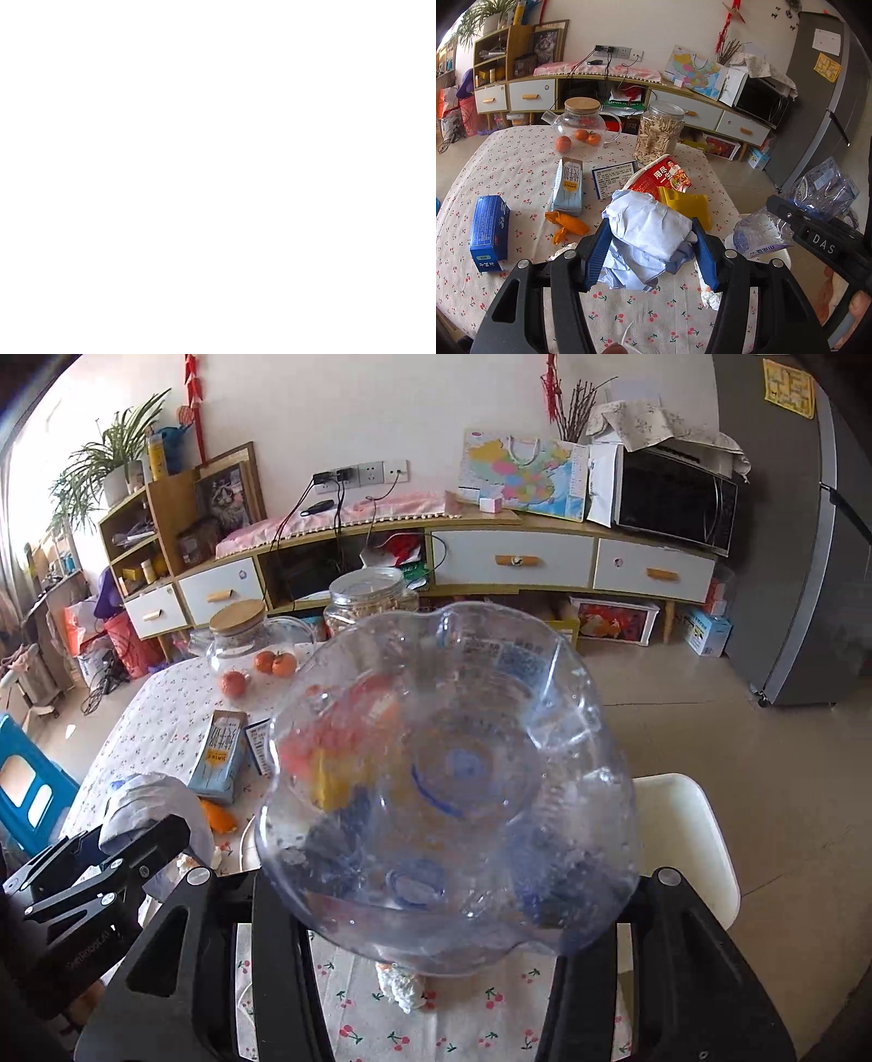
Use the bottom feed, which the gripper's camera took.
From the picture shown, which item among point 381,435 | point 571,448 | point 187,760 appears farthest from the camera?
point 381,435

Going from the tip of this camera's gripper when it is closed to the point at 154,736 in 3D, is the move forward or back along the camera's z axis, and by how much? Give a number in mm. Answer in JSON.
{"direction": "forward", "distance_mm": 264}

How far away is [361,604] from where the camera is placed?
33.4 cm

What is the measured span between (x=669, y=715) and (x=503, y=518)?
72.0 cm

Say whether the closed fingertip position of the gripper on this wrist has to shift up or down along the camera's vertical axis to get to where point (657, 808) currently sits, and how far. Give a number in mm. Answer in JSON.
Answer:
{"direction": "down", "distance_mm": 101}

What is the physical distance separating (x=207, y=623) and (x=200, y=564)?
0.23 meters

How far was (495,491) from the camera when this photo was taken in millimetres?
904

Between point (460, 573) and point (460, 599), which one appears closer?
point (460, 573)

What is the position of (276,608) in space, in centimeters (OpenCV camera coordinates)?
(-52.9, -33.5, 99.4)

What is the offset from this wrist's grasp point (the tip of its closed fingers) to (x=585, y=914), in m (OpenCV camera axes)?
(0.030, 0.006, -0.074)

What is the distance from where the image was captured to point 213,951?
4.6 cm

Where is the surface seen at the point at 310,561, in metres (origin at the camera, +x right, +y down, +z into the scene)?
(-0.399, -0.472, 0.951)

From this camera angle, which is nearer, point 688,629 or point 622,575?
point 622,575

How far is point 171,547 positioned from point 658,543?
5.378 ft

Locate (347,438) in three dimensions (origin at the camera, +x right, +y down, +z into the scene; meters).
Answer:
(-0.305, -0.925, 0.838)

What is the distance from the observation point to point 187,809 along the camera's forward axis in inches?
5.44

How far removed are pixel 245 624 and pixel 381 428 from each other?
3.125 ft

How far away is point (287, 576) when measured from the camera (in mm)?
946

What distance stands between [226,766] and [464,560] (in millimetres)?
809

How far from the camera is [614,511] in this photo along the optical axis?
0.71 m

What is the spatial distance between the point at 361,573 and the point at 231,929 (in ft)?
1.24

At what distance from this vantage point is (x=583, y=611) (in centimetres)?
100.8

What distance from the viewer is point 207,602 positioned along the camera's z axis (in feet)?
3.14

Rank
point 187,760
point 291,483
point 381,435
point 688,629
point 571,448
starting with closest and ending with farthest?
1. point 187,760
2. point 571,448
3. point 381,435
4. point 291,483
5. point 688,629

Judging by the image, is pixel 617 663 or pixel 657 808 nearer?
pixel 657 808

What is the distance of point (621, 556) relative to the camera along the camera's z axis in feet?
2.69

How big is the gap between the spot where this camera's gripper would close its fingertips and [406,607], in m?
0.28
